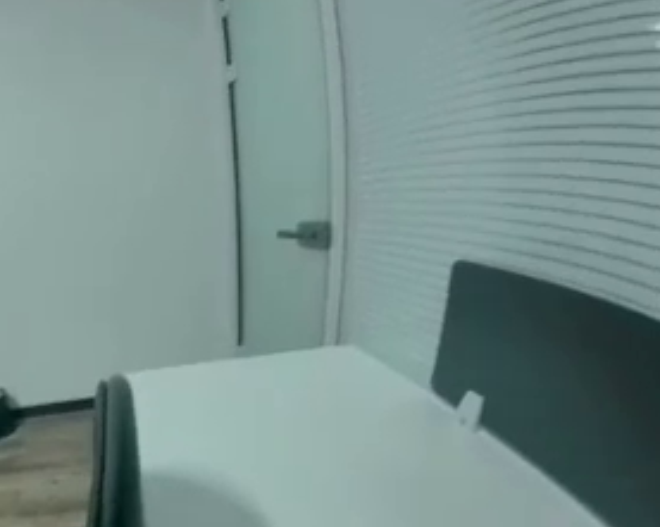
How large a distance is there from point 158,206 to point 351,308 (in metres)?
1.274

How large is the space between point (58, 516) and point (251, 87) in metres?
1.946

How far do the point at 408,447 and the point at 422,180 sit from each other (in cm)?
49.5

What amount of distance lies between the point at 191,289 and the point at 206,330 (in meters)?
0.252

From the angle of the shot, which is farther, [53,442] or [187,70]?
[187,70]

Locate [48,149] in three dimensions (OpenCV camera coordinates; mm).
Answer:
(-1290, -683, 1475)

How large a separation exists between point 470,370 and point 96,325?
178.2 cm

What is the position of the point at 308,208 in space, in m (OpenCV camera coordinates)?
(-0.061, -0.166, 1.171)

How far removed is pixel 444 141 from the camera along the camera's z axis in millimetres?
721

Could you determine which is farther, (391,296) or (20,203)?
(20,203)

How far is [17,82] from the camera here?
1380mm

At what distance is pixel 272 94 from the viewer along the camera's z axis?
134.9 cm

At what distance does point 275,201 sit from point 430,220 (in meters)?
0.764

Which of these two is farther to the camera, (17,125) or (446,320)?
(17,125)

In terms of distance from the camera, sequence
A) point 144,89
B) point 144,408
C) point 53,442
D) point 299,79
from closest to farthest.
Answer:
1. point 144,408
2. point 299,79
3. point 53,442
4. point 144,89

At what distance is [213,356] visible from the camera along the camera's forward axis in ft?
6.500

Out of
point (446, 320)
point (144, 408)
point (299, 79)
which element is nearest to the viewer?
point (144, 408)

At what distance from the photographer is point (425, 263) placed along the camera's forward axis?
0.768 meters

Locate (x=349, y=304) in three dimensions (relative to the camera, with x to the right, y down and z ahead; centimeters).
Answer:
(5.1, 10.3, 99.0)

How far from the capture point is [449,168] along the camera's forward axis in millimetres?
717

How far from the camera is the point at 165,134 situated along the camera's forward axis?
1.762 metres

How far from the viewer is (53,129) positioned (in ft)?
4.868

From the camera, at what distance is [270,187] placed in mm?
1439
